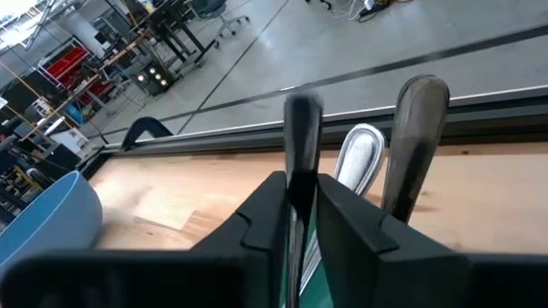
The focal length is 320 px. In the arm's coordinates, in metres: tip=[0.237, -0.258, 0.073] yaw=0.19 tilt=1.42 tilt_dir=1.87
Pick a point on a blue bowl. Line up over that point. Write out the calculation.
Blue bowl: pixel (56, 224)
Where the gripper would land: (403, 304)
Gap right in the picture: about -0.305 m
Gap up in the picture: about 0.155 m
Picture right, in the arm's axes = (cos(yaw), sin(yaw)) = (cos(0.19), sin(0.19)) = (0.982, 0.189)
Picture up, in the arm's axes = (-sin(yaw), cos(yaw)) = (-0.189, 0.982)
Move = gap right * picture right + gap up * picture up = -0.305 * (0.982, 0.189) + 0.155 * (-0.189, 0.982) = (-0.329, 0.095) m
New position = tip + move = (0.237, -0.258) + (-0.329, 0.095) = (-0.092, -0.163) m
Length of the move = sqrt((-0.329)^2 + 0.095^2) = 0.342 m
Lined up before moving (within 0.02 m)? 0.342 >= 0.02, so no
